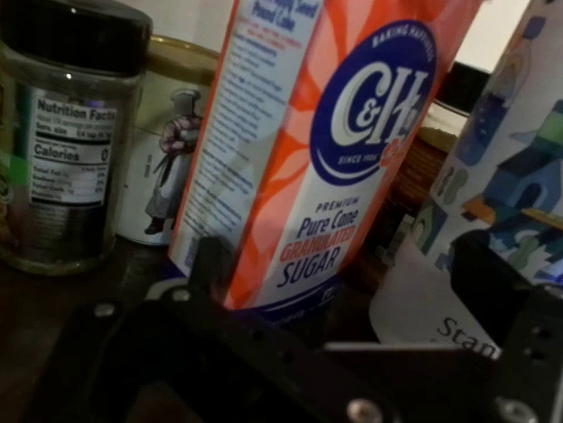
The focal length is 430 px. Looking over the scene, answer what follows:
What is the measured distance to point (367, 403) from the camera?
72 mm

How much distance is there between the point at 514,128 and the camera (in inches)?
6.14

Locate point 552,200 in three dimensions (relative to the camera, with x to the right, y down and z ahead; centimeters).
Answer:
(9.2, -0.4, 15.1)

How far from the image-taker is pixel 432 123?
0.239 meters

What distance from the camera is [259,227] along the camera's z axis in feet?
0.491

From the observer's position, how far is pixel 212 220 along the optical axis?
0.512 ft

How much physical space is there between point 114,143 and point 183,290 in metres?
0.091

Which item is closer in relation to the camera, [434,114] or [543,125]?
[543,125]

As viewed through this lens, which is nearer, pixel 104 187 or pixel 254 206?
pixel 254 206

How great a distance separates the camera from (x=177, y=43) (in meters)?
0.240

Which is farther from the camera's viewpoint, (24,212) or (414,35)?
(24,212)

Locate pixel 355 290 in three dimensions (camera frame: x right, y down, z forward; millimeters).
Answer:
(46, 49, 270)

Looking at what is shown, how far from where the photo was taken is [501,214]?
0.526 ft

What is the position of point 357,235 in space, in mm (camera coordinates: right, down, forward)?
(35, 11, 203)

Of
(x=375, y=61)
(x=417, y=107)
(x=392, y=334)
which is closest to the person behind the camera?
(x=375, y=61)

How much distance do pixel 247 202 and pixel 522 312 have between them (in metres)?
0.085

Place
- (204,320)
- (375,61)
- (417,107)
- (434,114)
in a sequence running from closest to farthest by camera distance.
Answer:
(204,320) → (375,61) → (417,107) → (434,114)

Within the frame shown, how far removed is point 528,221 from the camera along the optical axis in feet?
0.511

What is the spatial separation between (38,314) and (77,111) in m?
0.085

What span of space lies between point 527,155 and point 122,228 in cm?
19.1

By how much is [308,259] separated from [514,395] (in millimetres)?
111

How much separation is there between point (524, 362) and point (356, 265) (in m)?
0.186

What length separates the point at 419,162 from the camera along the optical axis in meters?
0.243
